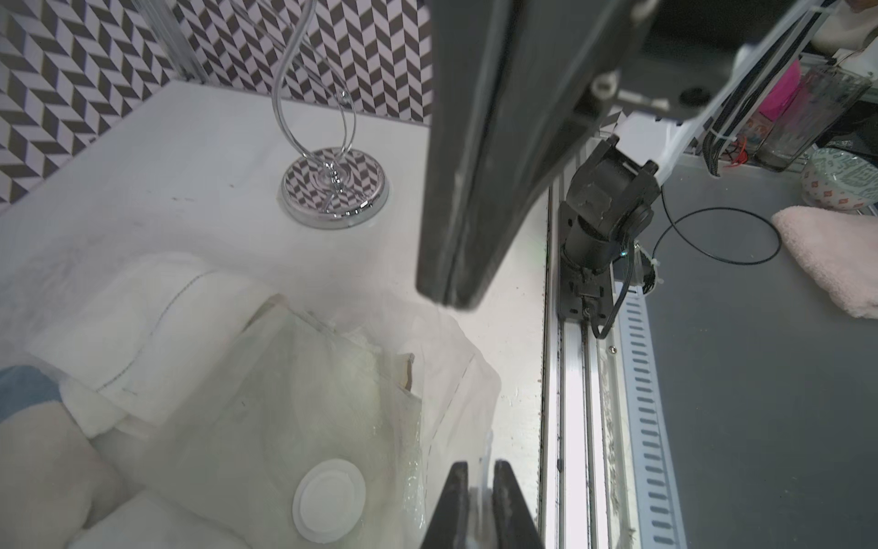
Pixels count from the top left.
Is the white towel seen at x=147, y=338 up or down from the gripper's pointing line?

Down.

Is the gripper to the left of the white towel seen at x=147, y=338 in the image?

Nope.

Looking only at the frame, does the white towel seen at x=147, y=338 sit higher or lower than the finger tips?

Higher.

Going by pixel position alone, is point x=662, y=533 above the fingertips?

Nope.

